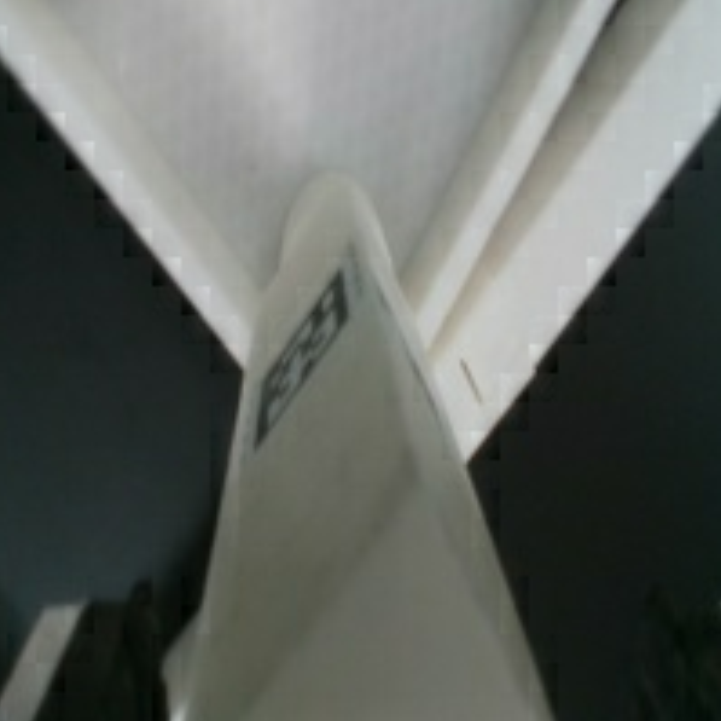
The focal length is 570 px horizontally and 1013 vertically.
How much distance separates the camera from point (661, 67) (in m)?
0.154

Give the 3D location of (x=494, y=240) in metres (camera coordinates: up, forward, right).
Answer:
(0.020, 0.165, 0.039)

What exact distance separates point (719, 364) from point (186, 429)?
0.624 feet

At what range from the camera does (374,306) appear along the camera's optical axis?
3.38 inches

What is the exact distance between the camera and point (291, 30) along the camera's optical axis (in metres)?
0.170

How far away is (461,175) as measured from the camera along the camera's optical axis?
0.179 metres

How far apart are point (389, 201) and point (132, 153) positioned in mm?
77

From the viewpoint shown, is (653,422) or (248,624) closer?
(248,624)

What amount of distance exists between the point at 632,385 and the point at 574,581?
0.048 metres

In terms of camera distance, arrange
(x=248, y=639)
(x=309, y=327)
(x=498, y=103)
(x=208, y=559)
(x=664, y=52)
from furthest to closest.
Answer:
1. (x=208, y=559)
2. (x=498, y=103)
3. (x=664, y=52)
4. (x=309, y=327)
5. (x=248, y=639)

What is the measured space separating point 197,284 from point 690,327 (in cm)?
16.9

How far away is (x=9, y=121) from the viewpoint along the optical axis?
6.72 inches

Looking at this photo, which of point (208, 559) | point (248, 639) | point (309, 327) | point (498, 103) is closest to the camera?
point (248, 639)

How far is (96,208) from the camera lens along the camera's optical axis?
0.178 meters

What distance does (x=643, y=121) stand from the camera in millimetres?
157

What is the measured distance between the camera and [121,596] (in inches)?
8.12

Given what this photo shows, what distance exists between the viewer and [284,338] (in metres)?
0.118

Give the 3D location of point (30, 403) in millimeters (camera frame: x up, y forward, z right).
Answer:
(-8, 189, -108)

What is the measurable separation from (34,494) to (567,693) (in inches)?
7.99

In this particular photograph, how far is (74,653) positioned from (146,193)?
3.61 inches

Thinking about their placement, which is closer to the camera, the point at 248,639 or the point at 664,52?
the point at 248,639

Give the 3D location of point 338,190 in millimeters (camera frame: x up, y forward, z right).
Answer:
(27, 161, -6)

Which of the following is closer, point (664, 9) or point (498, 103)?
point (664, 9)
